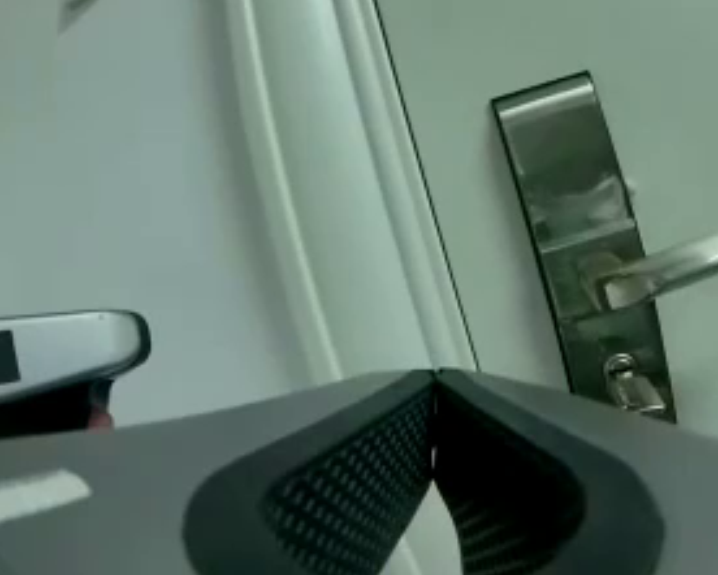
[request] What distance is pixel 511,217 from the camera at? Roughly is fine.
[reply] It's about 24 cm away.
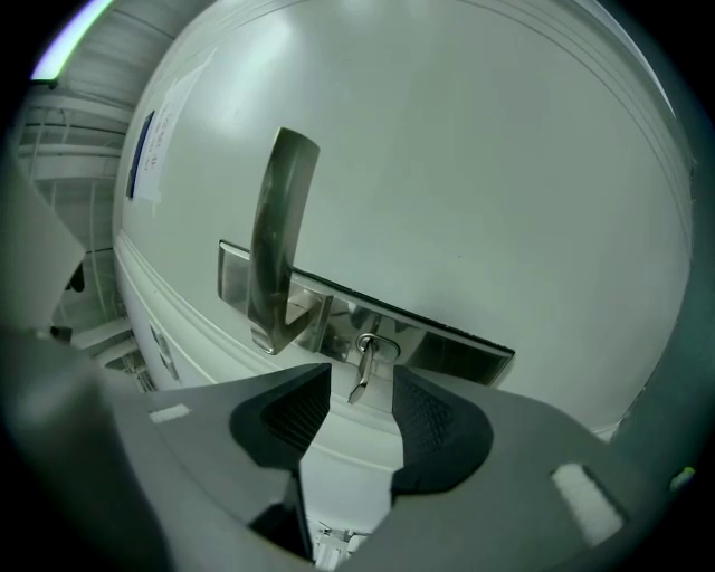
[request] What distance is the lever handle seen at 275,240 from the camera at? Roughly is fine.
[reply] It's about 7 cm away.
